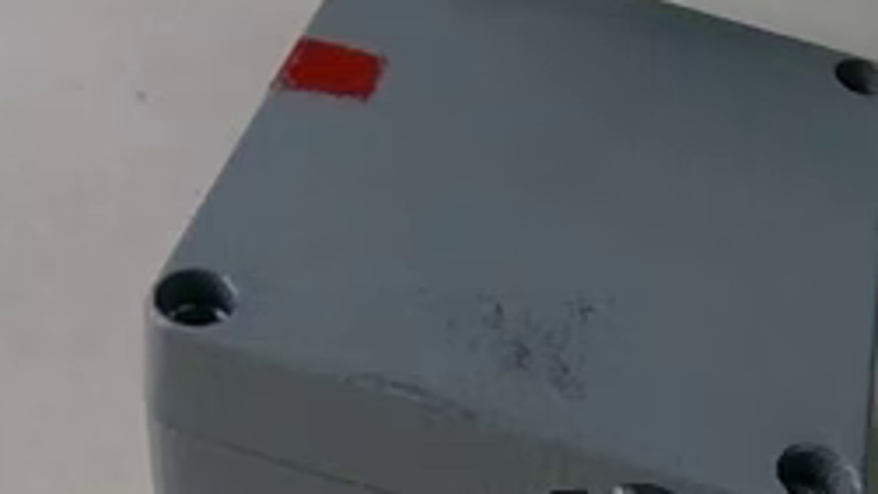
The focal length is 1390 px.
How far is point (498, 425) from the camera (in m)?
0.129
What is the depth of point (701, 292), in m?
0.142
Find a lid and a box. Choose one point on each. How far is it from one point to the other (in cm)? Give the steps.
Lid: pixel (582, 183), depth ≈ 15.1 cm
Box: pixel (512, 338), depth ≈ 13.5 cm
Difference in the image plane ≈ 2.0 cm
Depth difference = 15.1 - 13.5 = 1.6 cm
Distance = √(difference in the image plane² + depth difference²) = √(2.0² + 1.6²) = 2.6 cm
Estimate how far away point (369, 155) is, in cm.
15.1
